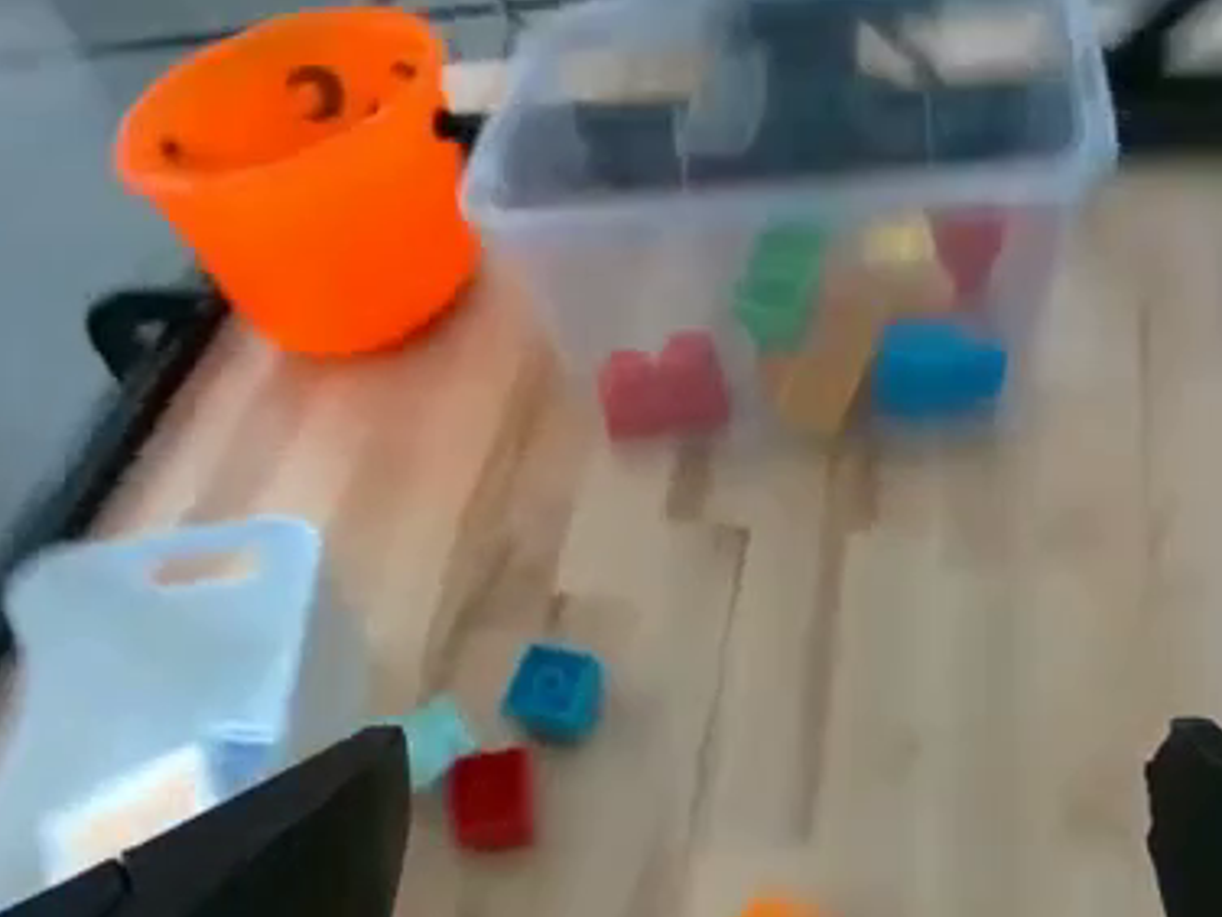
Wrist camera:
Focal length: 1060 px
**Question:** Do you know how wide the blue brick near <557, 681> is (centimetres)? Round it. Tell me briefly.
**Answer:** In reality, the blue brick near <557, 681> is 4 cm wide.

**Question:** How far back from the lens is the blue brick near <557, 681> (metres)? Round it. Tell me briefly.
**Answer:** The camera is separated from the blue brick near <557, 681> by 0.43 m.

